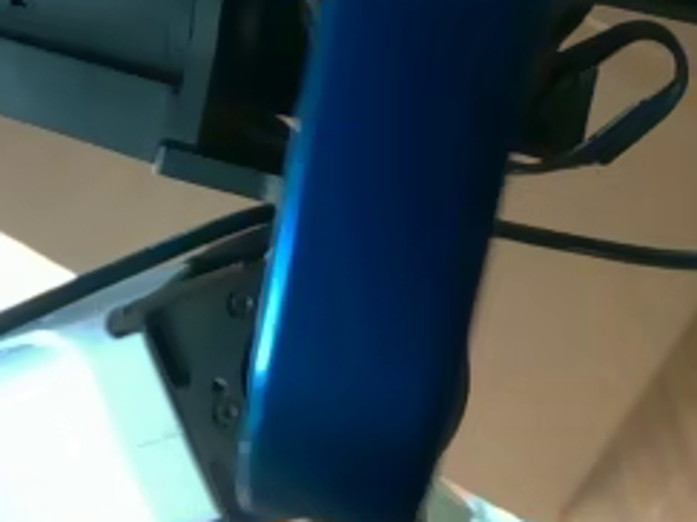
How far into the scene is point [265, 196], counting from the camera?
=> 20.2 cm
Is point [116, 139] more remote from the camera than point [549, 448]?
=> no
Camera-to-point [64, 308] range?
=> 22.4 cm
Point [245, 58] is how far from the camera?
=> 20.1 cm
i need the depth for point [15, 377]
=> 21.0 cm
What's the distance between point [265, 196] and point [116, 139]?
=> 3.5 cm
